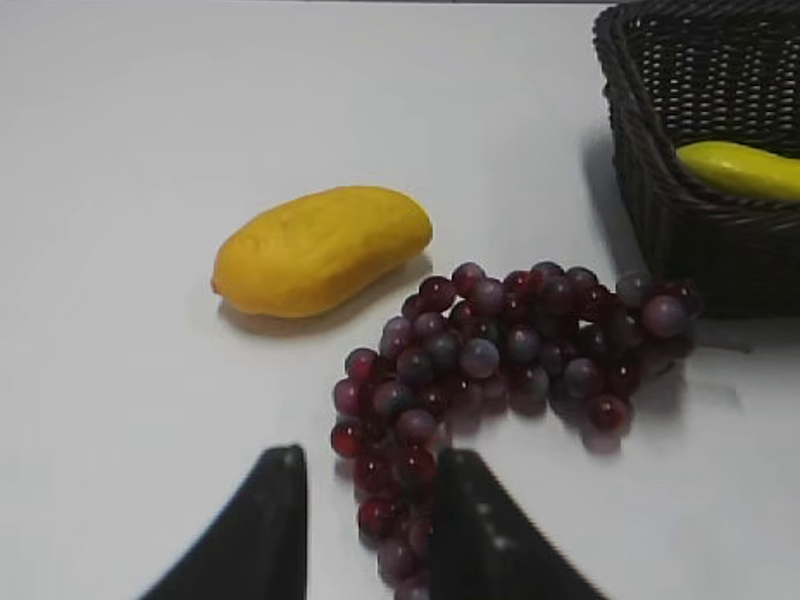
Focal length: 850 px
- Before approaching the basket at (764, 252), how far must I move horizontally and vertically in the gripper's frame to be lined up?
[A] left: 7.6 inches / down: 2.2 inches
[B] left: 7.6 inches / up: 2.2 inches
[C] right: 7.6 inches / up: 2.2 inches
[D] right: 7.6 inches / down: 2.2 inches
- D
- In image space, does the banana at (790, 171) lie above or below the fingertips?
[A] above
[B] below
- A
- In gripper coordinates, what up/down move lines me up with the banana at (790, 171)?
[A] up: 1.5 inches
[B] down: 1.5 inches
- B
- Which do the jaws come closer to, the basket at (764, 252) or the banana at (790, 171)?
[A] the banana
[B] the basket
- B
